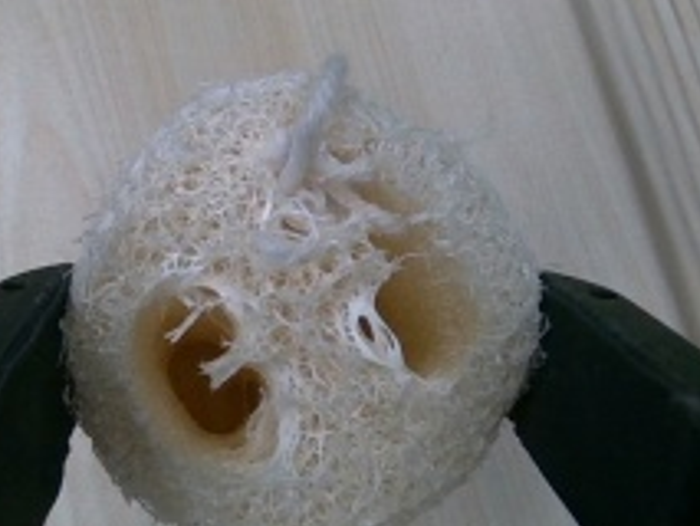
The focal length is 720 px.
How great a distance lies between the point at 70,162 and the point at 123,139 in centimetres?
1.4

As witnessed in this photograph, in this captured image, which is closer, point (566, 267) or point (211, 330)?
point (211, 330)

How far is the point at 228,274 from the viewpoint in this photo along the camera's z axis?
76mm

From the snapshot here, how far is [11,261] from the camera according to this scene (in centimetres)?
16.4

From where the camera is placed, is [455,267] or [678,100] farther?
[678,100]

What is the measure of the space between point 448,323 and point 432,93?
0.11 m

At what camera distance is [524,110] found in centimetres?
18.4

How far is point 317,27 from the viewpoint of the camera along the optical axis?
18.2cm

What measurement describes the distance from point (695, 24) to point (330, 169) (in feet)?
0.49

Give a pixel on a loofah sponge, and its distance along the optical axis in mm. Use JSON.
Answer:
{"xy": [303, 310], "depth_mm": 77}

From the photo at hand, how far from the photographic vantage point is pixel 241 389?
0.266 ft

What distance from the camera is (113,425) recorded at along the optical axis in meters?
0.08

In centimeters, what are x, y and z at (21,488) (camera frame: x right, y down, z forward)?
(-3.5, 2.4, 7.1)

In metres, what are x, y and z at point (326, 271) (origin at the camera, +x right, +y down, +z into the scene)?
(-0.003, 0.001, 0.078)

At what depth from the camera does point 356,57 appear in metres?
0.18

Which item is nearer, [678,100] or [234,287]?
[234,287]

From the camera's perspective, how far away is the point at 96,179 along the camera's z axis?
0.557 feet
